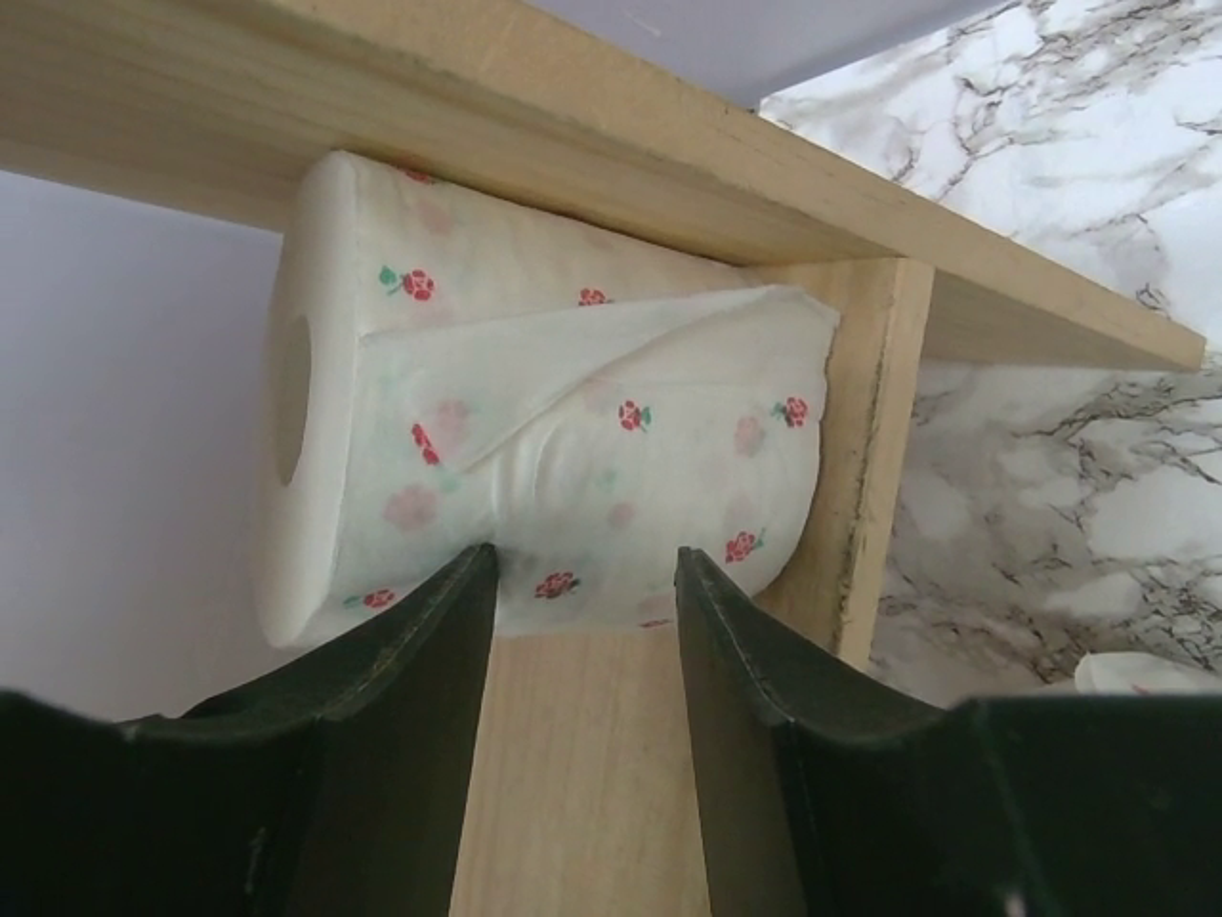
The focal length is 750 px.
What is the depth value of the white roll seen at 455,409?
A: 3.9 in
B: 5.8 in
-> B: 5.8 in
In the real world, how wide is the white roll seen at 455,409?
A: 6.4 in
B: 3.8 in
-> B: 3.8 in
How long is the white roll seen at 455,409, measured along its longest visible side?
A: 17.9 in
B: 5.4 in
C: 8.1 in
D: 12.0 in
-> B: 5.4 in
